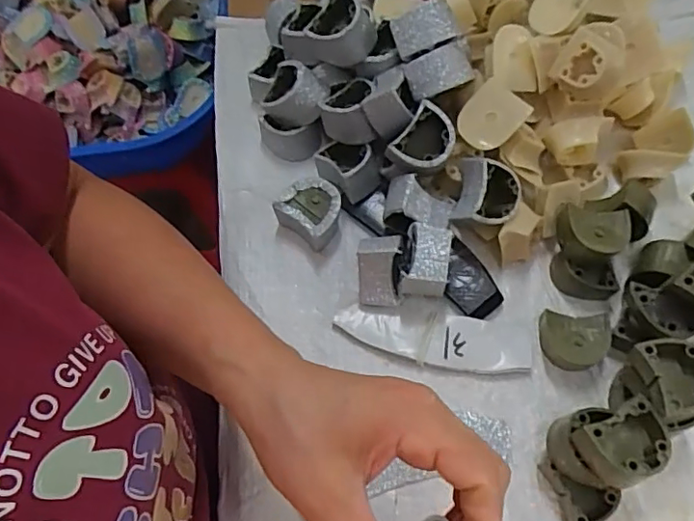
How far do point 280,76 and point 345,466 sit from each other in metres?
0.35

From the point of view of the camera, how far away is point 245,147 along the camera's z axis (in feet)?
1.66

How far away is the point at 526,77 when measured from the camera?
0.44m

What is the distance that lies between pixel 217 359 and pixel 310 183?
0.22 metres

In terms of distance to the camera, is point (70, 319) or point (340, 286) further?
point (340, 286)

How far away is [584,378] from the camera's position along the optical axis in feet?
1.32

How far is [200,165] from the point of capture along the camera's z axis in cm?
72.6

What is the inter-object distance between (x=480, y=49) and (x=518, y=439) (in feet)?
1.10

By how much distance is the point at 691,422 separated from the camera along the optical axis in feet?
1.11

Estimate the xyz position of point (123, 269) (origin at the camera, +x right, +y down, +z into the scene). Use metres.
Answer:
(-0.123, 0.005, 0.305)

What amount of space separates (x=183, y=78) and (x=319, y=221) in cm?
39.2

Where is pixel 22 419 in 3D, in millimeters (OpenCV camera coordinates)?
(-124, 61, 211)

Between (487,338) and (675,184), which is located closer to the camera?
(487,338)

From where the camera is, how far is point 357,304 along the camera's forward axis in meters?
0.43

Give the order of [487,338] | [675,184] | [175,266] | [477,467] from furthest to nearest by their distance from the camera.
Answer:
[675,184]
[487,338]
[175,266]
[477,467]

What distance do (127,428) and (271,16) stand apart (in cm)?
41.4

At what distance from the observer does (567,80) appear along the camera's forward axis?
0.41 meters

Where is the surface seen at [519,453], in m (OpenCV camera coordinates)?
(0.121, 0.135, 0.388)

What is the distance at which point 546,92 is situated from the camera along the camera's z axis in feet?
1.50

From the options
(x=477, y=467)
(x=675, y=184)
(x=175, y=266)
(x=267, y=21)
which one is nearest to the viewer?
(x=477, y=467)

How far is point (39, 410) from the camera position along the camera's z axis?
21.6cm

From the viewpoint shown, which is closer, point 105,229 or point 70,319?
point 70,319

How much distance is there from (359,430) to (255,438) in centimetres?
4.8
